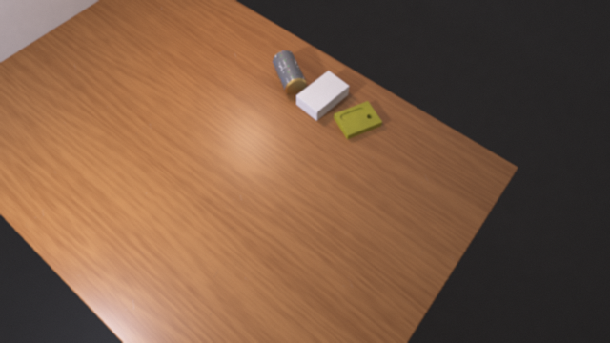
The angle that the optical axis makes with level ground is 61°.
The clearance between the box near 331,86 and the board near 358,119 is 27 millimetres.
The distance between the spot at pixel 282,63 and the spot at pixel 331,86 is 155 millimetres.
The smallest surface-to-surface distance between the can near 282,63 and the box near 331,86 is 12 millimetres.
